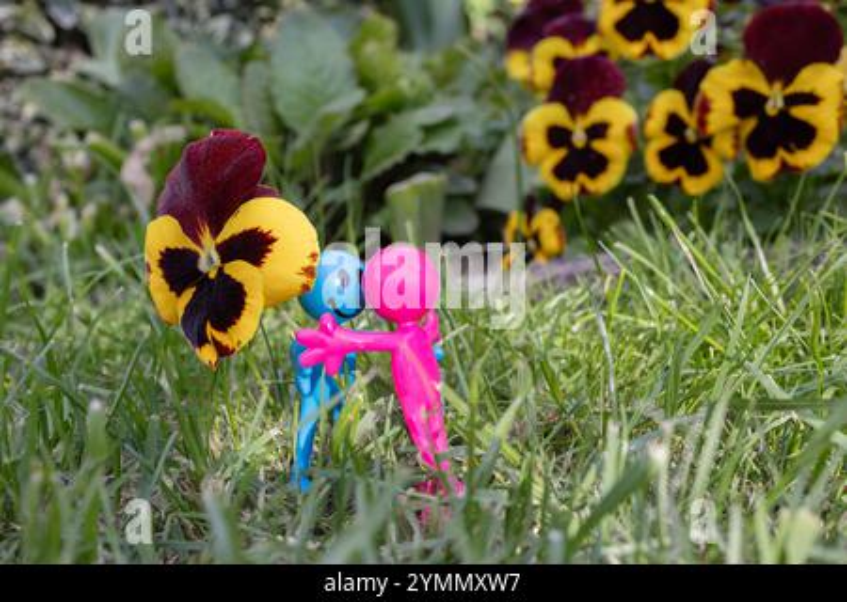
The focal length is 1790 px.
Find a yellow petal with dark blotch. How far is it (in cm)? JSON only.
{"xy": [273, 247], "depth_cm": 53.3}
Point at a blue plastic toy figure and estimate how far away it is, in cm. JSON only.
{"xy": [315, 379], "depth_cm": 55.9}
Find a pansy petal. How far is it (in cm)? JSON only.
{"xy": [213, 181], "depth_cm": 53.8}
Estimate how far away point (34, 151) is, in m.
1.202
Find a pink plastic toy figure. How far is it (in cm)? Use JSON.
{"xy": [405, 345], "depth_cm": 54.2}
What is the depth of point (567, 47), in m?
0.901
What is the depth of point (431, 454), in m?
0.542
